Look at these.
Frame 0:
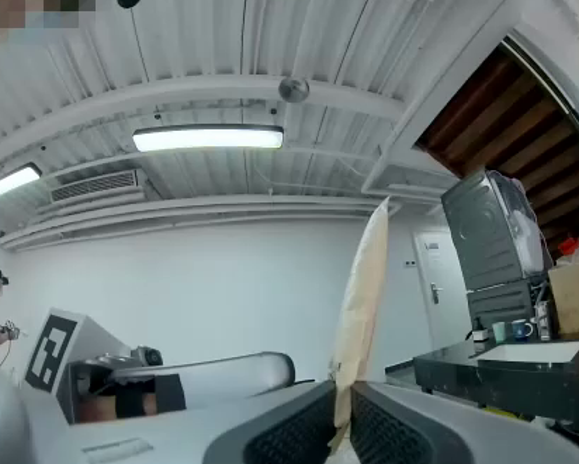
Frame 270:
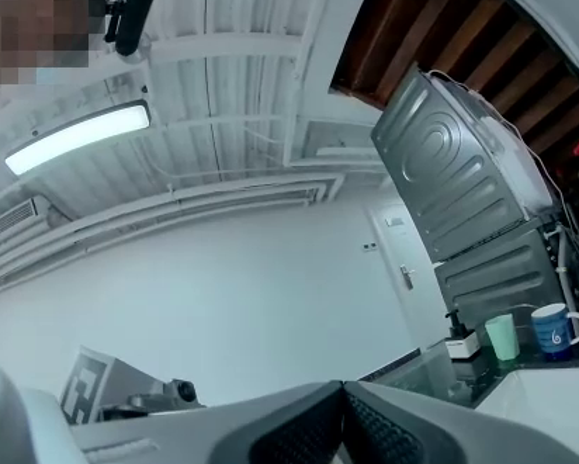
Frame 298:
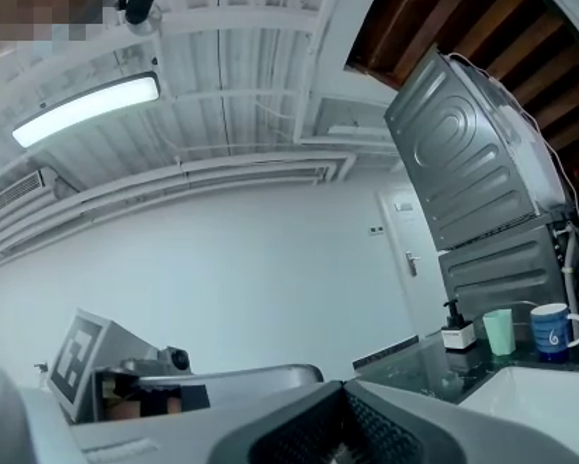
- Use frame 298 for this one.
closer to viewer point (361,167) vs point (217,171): Point (217,171).
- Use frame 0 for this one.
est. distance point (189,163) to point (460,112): 2.68 m.
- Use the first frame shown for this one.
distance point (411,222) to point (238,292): 2.80 m.
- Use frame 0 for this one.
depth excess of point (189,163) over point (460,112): 0.93 m.
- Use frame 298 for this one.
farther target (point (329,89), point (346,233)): Point (346,233).
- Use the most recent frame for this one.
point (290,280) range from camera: 2.12 m.
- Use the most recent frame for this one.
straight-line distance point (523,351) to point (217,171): 2.40 m.
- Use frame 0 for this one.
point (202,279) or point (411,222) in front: Point (202,279).
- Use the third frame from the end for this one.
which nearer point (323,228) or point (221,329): Point (221,329).
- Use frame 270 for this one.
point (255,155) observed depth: 2.30 m.
